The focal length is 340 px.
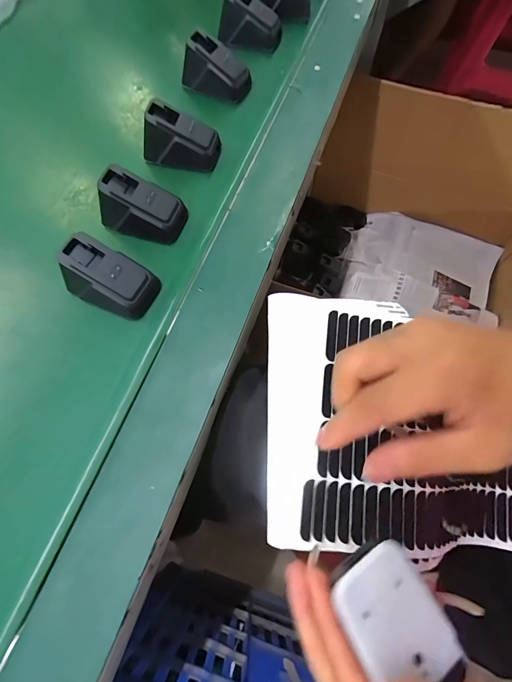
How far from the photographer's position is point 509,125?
584mm

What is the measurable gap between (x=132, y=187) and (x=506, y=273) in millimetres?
866

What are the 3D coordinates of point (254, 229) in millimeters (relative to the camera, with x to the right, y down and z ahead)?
(-1, -99, 305)

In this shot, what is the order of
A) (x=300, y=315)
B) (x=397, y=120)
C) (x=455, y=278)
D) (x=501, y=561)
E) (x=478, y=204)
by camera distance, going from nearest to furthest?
(x=300, y=315) < (x=501, y=561) < (x=397, y=120) < (x=478, y=204) < (x=455, y=278)

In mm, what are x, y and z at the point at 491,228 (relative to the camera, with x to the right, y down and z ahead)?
(530, -253, 769)

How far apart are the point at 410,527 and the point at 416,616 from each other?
72 millimetres

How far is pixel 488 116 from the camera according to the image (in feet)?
1.897

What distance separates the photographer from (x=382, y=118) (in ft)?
2.106

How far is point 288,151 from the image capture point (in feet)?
1.098

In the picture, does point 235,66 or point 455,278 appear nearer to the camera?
point 235,66

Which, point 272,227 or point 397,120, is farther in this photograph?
point 397,120

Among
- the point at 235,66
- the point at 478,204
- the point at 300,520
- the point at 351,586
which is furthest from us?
the point at 478,204

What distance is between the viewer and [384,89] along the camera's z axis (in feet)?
1.989

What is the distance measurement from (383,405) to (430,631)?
0.357 feet

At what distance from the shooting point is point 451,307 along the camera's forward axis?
0.745 m

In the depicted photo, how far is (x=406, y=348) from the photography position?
175 millimetres

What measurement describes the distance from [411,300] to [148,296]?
648mm

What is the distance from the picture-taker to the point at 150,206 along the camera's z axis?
28.1 centimetres

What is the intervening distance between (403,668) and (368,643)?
0.064ft

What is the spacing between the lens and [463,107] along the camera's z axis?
584mm

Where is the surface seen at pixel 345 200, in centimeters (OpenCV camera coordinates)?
(22.3, -35.2, 85.3)

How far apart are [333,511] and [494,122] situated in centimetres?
69.9

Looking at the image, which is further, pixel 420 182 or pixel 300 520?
pixel 420 182
